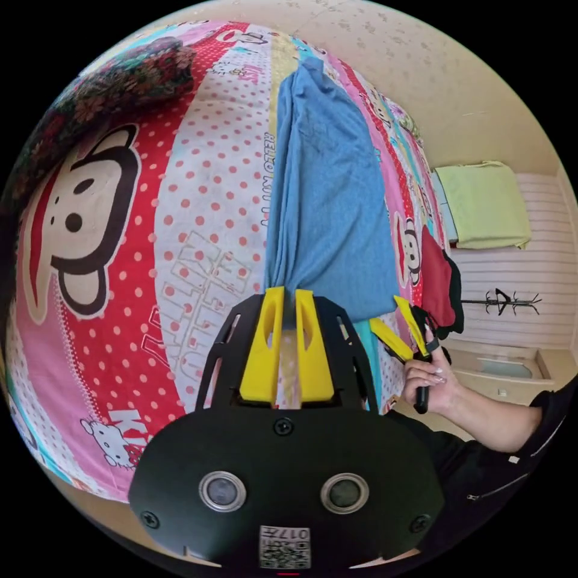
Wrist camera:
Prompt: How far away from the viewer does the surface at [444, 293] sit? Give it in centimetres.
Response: ~43 centimetres.

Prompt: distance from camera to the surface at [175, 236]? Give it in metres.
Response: ~0.11 metres.

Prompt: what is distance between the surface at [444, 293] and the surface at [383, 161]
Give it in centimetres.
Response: ~45 centimetres.

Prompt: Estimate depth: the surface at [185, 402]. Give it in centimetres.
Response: ~11 centimetres.

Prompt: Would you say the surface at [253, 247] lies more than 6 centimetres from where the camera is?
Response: Yep.

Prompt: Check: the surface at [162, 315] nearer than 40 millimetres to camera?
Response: Nope.

